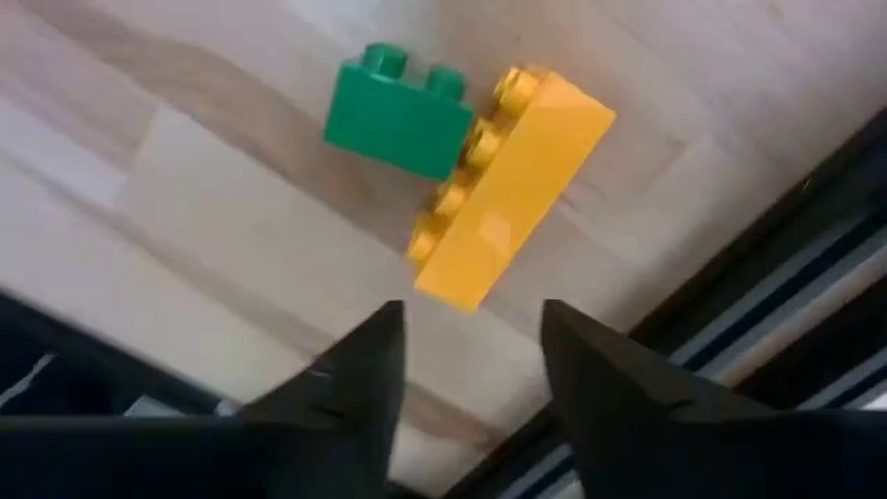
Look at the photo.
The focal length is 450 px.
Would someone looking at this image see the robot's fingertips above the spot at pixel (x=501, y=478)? yes
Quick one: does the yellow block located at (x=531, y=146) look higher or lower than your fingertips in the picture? higher
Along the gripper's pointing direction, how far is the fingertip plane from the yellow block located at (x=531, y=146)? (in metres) 0.018
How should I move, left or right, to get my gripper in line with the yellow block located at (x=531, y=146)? right
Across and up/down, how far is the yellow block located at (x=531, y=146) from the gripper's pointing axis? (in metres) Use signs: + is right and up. (0.012, 0.040)
